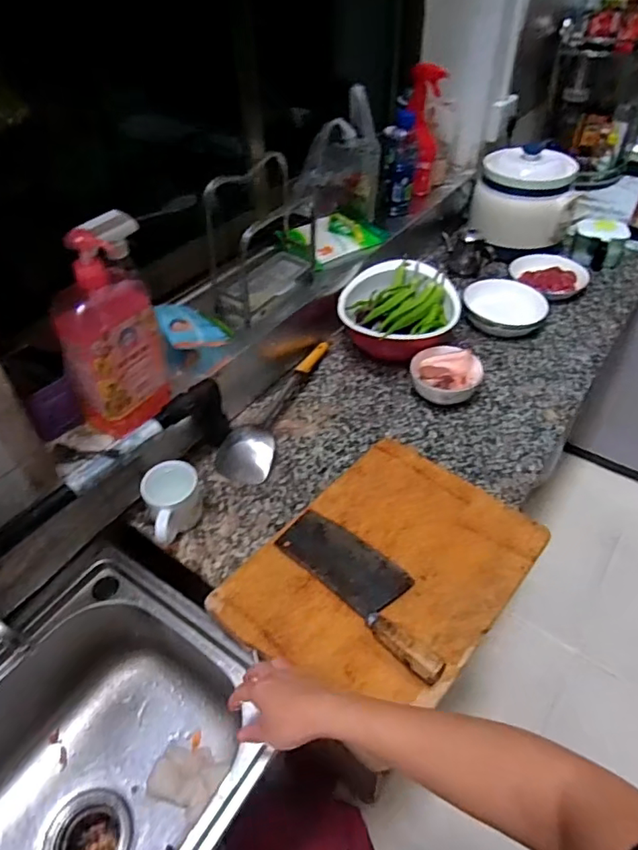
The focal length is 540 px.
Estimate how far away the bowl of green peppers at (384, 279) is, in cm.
108.4
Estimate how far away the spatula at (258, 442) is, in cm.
97.2
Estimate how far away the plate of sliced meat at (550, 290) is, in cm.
124.9
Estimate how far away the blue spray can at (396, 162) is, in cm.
120.1
